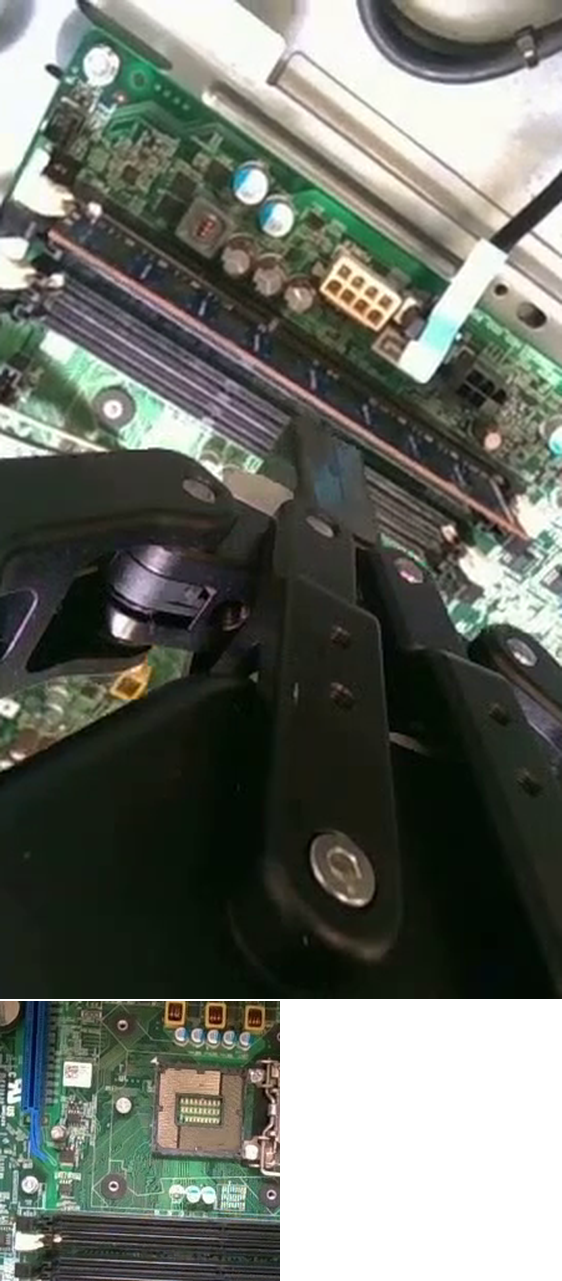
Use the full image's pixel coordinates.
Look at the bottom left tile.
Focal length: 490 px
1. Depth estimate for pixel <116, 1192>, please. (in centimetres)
23.2 cm
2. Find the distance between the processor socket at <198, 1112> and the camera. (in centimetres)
23.1 cm
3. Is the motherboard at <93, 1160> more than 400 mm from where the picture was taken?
no
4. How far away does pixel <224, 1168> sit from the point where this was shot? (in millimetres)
231 mm
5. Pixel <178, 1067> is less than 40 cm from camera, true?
yes
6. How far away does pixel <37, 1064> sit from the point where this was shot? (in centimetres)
22.5 cm
